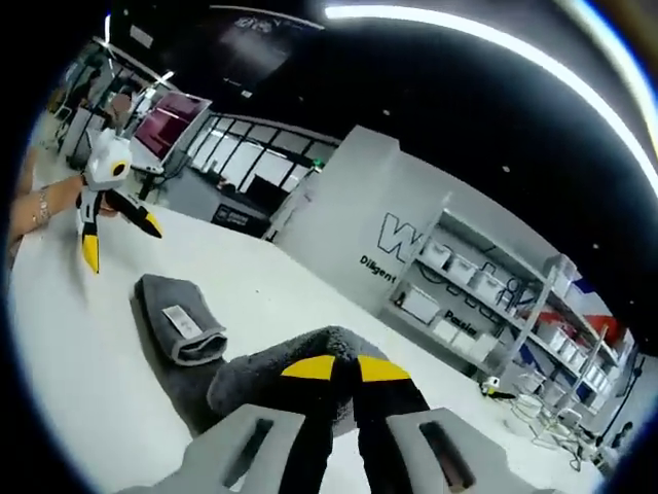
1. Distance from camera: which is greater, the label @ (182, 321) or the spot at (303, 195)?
the spot at (303, 195)
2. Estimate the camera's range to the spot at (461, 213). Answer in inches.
approximately 98.9 in
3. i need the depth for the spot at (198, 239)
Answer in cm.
approximately 57.5 cm
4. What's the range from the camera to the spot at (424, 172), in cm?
approximately 266.5 cm
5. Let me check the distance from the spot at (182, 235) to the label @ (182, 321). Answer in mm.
approximately 450 mm
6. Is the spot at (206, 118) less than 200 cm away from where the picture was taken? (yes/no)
no
